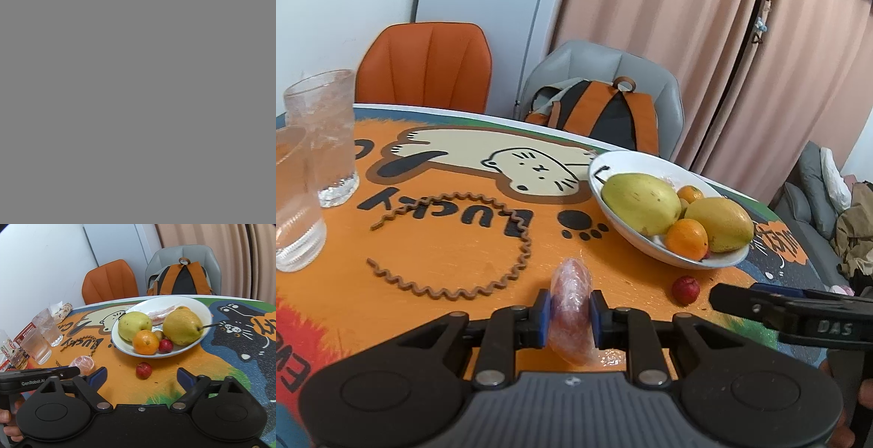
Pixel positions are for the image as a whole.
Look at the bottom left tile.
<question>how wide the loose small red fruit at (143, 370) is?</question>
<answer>Roughly 2.6 cm</answer>
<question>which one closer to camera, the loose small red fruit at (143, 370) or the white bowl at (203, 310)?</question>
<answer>The loose small red fruit</answer>
